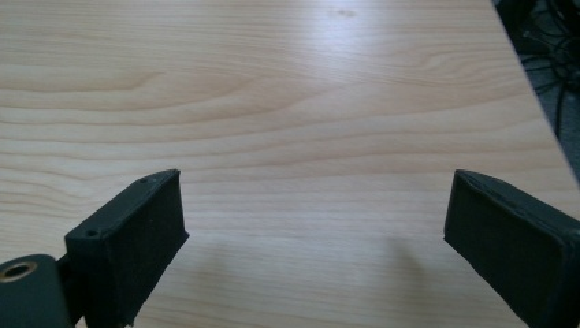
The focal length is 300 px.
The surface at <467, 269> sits 11.0 centimetres from the camera.
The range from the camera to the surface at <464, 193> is 7.8 centimetres.
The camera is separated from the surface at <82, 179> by 12.9 centimetres.
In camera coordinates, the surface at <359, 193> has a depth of 12.6 centimetres.
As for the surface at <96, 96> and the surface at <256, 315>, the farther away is the surface at <96, 96>.
